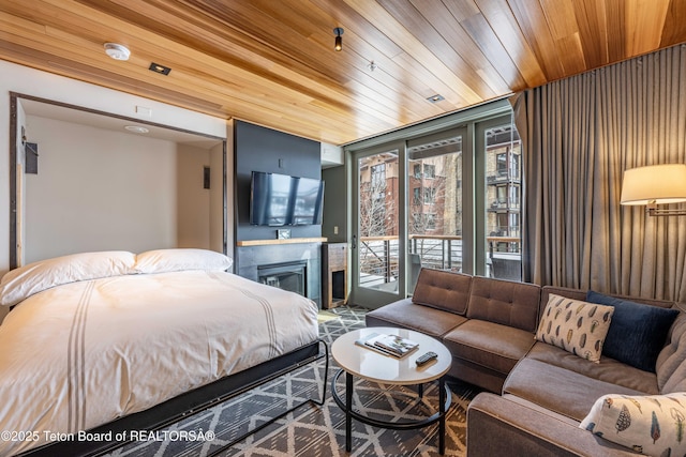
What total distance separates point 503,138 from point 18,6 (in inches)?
153

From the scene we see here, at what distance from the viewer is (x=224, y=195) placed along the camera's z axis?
11.6 feet

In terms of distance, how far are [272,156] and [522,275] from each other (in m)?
3.18

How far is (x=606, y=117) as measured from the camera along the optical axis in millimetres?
2367

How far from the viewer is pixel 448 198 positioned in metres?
3.62

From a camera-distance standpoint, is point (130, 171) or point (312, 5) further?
point (130, 171)

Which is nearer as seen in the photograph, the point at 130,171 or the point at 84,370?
the point at 84,370

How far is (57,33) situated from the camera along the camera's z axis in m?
1.94

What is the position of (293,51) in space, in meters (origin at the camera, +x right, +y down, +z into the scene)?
(-0.36, -1.29, 2.14)

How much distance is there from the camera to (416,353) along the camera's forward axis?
1.88m

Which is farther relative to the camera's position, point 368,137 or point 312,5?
point 368,137

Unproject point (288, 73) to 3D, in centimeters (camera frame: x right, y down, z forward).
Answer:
(-45, -130, 246)

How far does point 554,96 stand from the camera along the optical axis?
2.62 meters

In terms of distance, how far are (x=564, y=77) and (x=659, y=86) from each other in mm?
627

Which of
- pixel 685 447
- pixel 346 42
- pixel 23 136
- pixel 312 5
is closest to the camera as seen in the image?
pixel 685 447

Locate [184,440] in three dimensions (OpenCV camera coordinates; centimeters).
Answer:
(-97, 130, 180)

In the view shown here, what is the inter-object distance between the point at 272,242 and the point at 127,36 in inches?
96.1

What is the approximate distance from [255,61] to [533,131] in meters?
2.54

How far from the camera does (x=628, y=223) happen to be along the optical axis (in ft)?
7.44

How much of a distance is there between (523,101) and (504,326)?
2.09 meters

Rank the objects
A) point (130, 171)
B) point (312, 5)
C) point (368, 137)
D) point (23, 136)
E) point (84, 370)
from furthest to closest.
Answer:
point (368, 137) → point (130, 171) → point (23, 136) → point (312, 5) → point (84, 370)

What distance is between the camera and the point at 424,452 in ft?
5.57

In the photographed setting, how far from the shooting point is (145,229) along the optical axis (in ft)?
11.6
